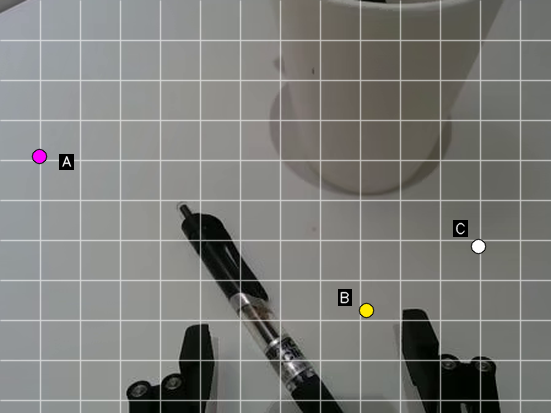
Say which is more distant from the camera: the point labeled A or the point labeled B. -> The point labeled A
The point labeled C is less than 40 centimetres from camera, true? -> Yes
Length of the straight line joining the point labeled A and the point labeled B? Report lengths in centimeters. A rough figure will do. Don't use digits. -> Seventeen centimetres
